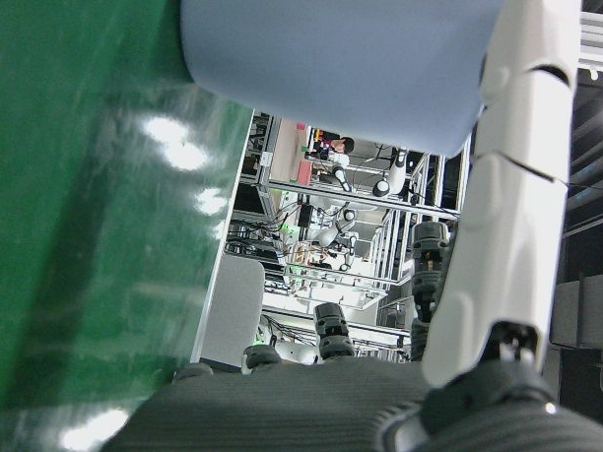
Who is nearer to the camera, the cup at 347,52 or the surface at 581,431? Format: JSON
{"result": "surface at 581,431"}
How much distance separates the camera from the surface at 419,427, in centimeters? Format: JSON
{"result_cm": 9.2}
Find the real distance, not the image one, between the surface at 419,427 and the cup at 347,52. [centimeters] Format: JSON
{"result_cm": 11.8}
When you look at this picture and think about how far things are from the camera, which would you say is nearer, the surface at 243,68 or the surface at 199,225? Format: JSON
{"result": "surface at 243,68"}
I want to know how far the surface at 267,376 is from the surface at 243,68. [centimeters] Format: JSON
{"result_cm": 11.4}
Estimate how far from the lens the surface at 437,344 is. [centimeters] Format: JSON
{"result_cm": 9.2}
